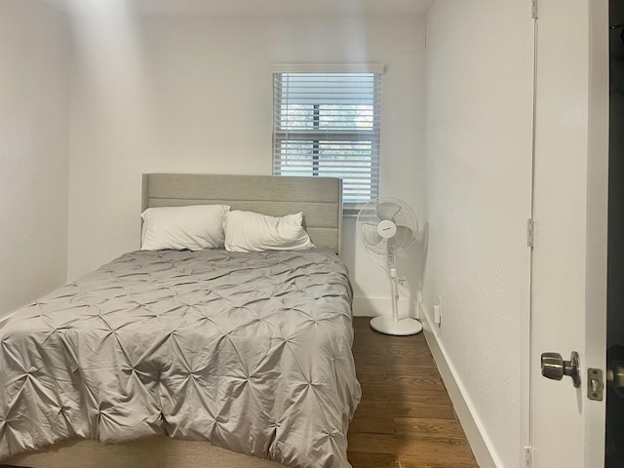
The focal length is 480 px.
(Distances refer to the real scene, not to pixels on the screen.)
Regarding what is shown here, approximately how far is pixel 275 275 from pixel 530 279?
157 cm

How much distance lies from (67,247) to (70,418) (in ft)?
9.05

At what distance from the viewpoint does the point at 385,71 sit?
3.90 m

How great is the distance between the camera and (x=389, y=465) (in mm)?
2031

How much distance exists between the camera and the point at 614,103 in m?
0.85

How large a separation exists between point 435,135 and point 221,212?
67.6 inches

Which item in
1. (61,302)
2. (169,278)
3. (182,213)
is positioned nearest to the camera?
(61,302)

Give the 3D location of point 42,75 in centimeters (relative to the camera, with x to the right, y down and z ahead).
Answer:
(-209, -123, 369)

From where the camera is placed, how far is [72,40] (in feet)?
13.2

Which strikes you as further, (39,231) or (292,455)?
(39,231)

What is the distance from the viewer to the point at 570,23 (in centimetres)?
115

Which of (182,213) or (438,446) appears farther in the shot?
(182,213)

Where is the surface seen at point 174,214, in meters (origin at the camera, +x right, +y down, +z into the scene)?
(-1.06, -0.15, 3.67)

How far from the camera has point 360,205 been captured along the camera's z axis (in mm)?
4008

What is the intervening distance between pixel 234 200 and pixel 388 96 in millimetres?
1534

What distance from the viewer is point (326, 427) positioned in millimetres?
1692

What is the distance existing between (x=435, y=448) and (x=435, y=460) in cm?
11

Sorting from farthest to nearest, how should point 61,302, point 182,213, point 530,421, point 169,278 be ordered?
point 182,213 > point 169,278 > point 61,302 > point 530,421

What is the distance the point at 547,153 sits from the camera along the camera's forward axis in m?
1.33

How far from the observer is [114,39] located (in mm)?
4027

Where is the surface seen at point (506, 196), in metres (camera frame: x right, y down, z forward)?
(0.72, -0.14, 1.77)

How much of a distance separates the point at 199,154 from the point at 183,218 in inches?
27.8

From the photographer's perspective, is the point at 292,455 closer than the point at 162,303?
Yes
